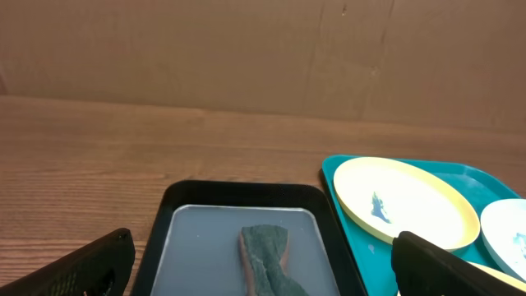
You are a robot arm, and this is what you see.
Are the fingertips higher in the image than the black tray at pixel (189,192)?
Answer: No.
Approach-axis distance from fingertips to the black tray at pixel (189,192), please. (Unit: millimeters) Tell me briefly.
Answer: Around 190 mm to go.
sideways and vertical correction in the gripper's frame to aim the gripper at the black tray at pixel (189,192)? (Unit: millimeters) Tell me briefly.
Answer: You'd move 88 mm to the left and 114 mm down.
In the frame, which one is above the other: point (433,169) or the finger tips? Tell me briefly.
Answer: Point (433,169) appears above the finger tips in the frame.
